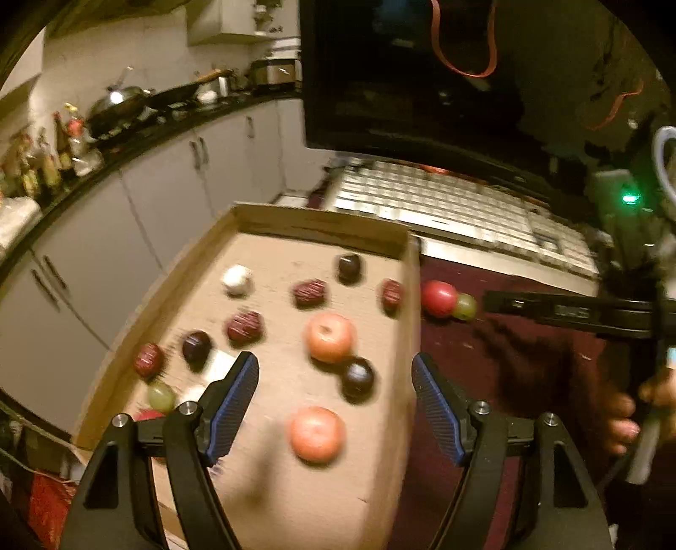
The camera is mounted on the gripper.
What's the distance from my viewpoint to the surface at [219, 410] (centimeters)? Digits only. 7.2
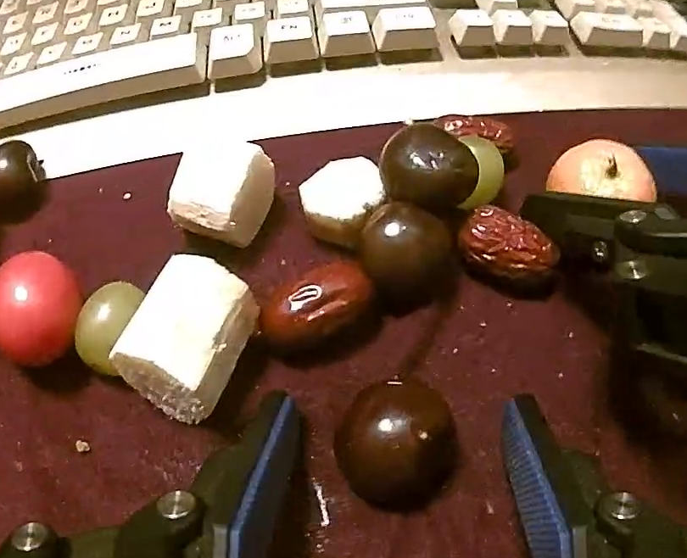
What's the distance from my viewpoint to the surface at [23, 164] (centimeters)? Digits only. 16.8
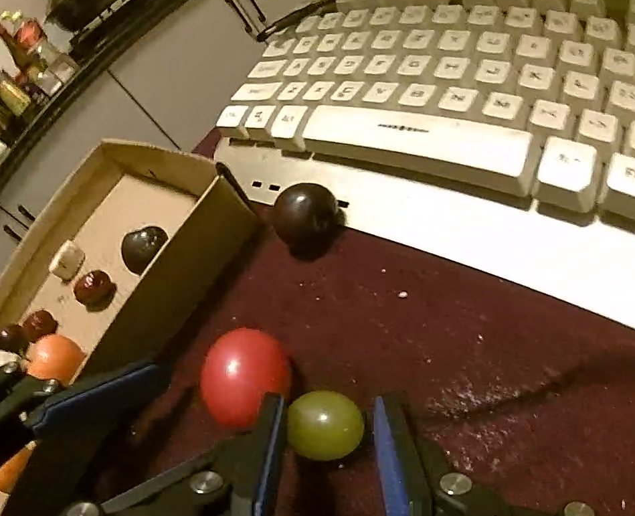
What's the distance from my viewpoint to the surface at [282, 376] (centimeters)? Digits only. 12.9
